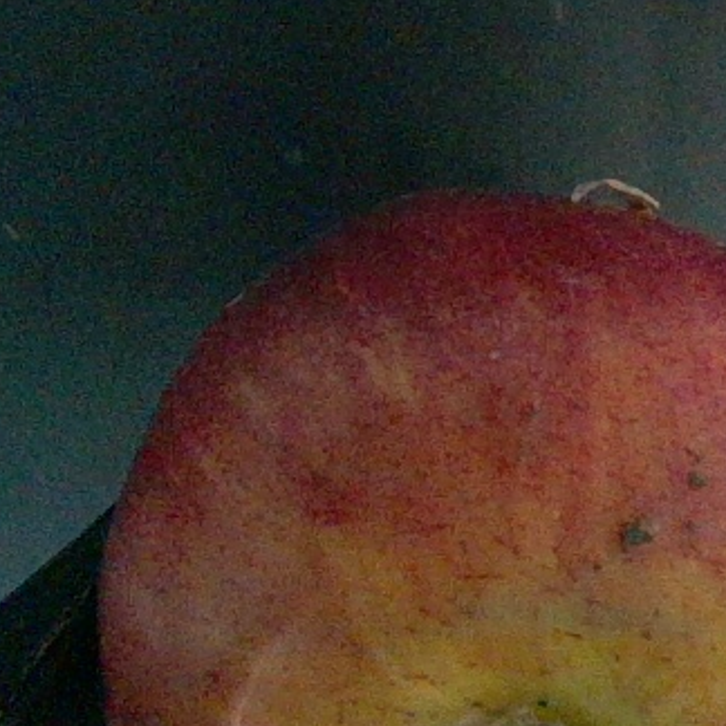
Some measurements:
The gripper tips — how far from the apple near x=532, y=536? Around 4.3 cm, I'd say.
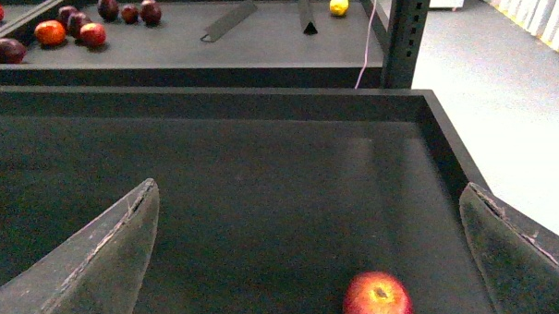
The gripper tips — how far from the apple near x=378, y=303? Around 38.3 cm, I'd say.
